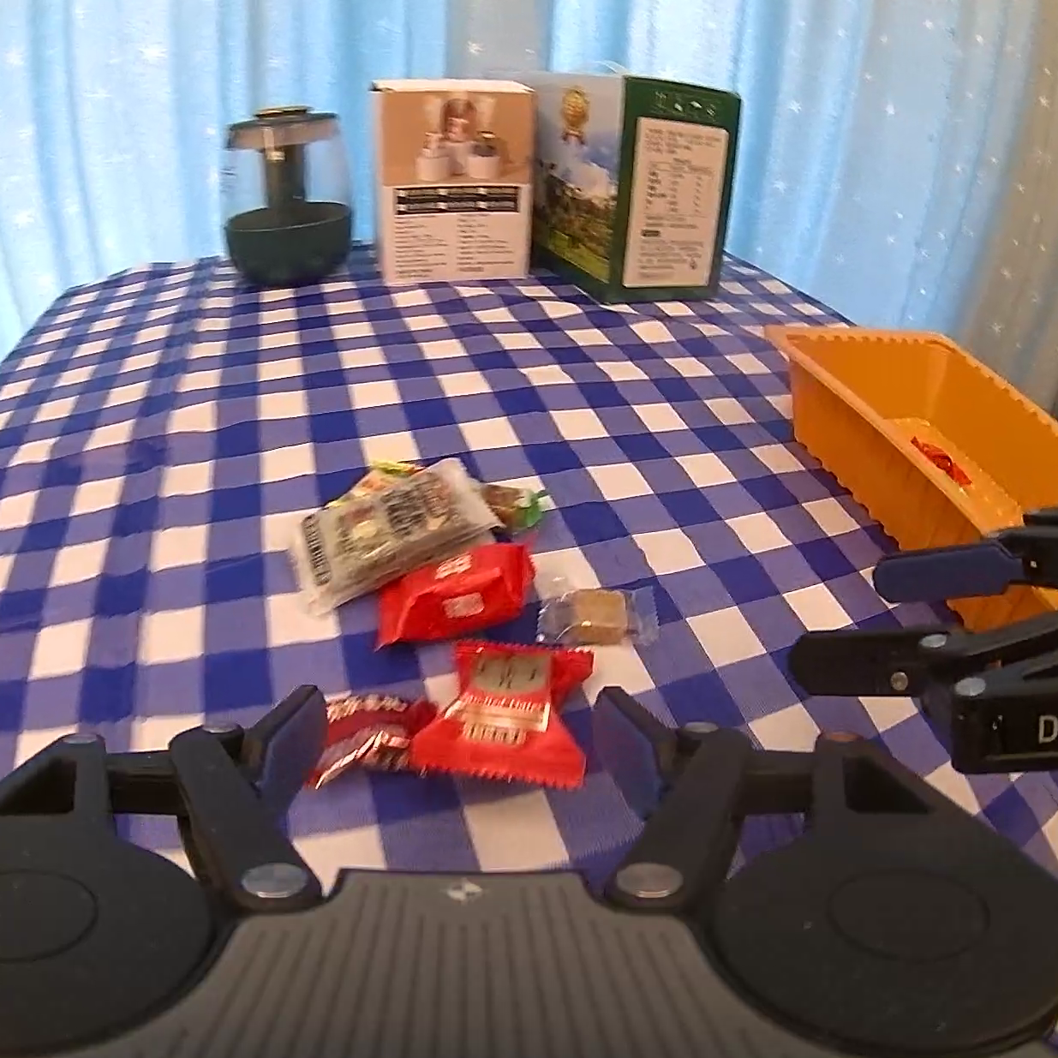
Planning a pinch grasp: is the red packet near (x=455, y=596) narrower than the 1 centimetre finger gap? no
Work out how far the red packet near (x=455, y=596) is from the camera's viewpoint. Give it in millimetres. Along the camera's viewing axis, the red packet near (x=455, y=596) is 238 millimetres out.
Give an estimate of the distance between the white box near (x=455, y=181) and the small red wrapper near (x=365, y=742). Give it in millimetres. The straight-line distance between the white box near (x=455, y=181) and the small red wrapper near (x=365, y=742) is 483 millimetres.
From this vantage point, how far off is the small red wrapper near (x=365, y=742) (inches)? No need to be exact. Relative to the camera, the small red wrapper near (x=365, y=742) sits at a depth of 8 inches.
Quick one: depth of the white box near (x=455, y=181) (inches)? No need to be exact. Looking through the camera, the white box near (x=455, y=181) is about 20 inches away.
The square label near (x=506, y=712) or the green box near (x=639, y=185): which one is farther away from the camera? Between the square label near (x=506, y=712) and the green box near (x=639, y=185), the one lying at greater depth is the green box.
